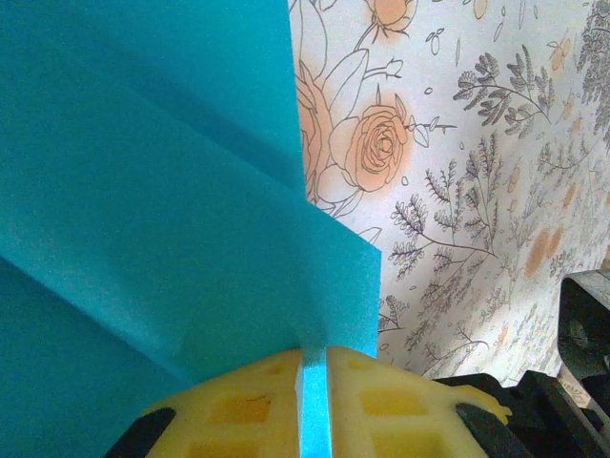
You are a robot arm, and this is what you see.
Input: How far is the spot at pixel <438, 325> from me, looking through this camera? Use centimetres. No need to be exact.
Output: 19 centimeters
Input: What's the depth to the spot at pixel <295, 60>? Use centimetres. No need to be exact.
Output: 8 centimeters
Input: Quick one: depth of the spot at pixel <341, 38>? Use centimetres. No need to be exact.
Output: 9 centimeters
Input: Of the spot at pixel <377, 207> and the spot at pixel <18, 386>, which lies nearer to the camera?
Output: the spot at pixel <18, 386>
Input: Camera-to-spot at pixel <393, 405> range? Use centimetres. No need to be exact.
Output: 7 centimeters
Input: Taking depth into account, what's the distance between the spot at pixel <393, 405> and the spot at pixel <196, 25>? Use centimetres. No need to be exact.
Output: 8 centimeters
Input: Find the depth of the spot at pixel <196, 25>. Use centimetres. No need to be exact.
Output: 6 centimeters
